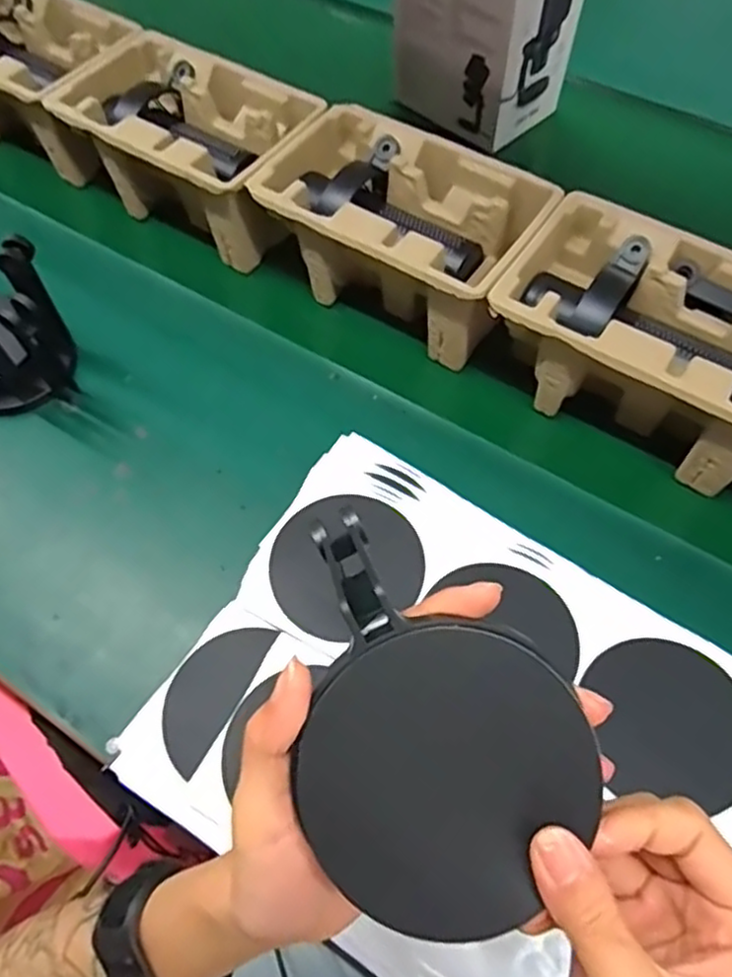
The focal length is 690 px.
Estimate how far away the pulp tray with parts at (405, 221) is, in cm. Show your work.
Opposite edges: (267, 161), (500, 277)
Real size ≈ 22.7 cm
Apparent size = √((500 - 267)² + (277 - 161)²) = 260 px
Distance = focal length × real size / apparent size = 690 × 22.7 / 260 = 60.2 cm
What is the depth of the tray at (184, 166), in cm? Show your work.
Opposite edges: (44, 99), (326, 105)
Real size ≈ 26.8 cm
Apparent size = √((326 - 44)² + (105 - 99)²) = 282 px
Distance = focal length × real size / apparent size = 690 × 26.8 / 282 = 65.6 cm
